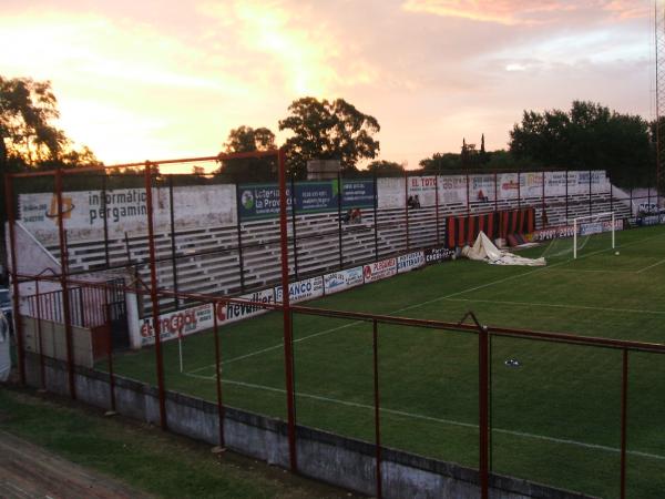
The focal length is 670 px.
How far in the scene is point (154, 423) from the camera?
1295 centimetres

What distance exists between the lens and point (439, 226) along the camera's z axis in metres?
39.7

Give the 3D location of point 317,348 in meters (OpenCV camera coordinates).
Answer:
(-0.40, 2.63, 17.69)

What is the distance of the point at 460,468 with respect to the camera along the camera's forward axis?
839cm

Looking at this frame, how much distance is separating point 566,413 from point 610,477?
8.95 ft

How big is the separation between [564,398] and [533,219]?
3027cm

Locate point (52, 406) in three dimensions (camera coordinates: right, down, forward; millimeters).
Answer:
(-6146, 3444, 14625)

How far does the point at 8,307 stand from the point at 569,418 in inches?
714

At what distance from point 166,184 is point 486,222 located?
710 inches

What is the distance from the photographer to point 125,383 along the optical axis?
1351cm

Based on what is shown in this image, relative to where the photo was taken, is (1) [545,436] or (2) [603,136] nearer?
(1) [545,436]

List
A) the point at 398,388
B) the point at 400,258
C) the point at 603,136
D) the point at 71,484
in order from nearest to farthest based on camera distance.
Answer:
the point at 71,484, the point at 398,388, the point at 400,258, the point at 603,136

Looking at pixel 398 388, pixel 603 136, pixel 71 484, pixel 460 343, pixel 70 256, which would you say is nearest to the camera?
pixel 71 484

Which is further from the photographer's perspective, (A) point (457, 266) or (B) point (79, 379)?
(A) point (457, 266)

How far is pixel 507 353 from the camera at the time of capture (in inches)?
635

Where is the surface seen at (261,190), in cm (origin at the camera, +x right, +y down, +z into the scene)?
(-287, -238, 2675)

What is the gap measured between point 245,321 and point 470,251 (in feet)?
55.9

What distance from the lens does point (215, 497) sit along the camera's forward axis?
9.73 metres

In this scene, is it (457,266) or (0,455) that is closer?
(0,455)

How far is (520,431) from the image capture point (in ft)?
36.8

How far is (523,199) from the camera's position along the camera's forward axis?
161 feet

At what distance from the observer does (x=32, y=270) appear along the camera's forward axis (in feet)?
72.0

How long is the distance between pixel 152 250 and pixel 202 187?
14.9m
